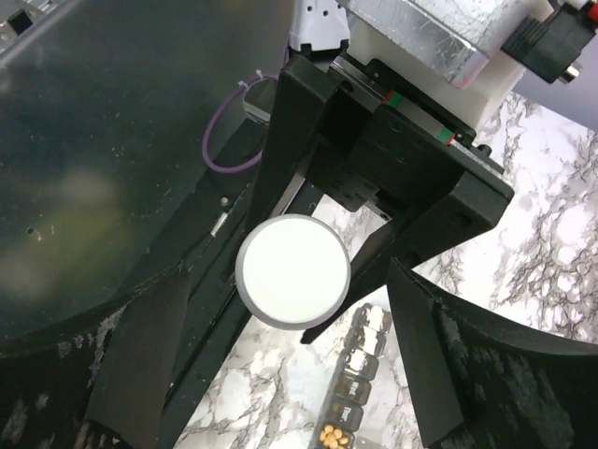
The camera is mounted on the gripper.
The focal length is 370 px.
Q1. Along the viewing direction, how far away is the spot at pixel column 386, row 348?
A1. 18.1 inches.

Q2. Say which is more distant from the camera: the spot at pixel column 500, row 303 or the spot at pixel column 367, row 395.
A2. The spot at pixel column 500, row 303.

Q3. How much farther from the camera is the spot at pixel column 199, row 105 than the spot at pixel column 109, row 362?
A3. 18.4 inches.

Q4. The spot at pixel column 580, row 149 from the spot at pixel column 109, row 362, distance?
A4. 29.1 inches.

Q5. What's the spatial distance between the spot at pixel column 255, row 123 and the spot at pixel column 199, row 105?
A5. 3.6 inches.

